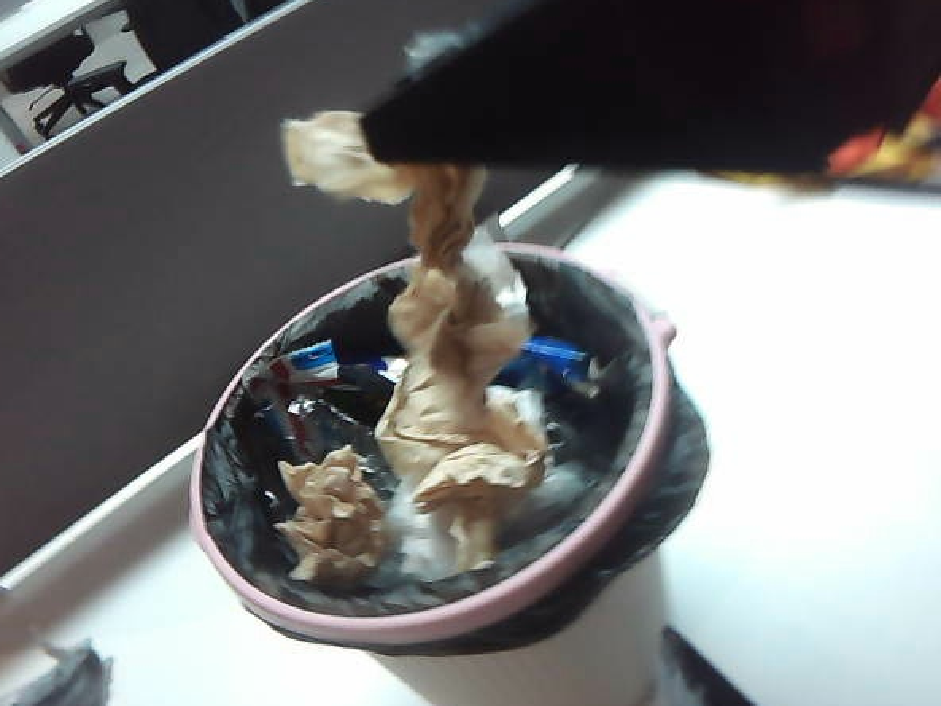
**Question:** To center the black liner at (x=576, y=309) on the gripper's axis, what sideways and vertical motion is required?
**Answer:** right by 7.8 cm / down by 8.1 cm

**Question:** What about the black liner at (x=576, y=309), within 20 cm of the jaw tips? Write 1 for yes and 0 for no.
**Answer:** 0

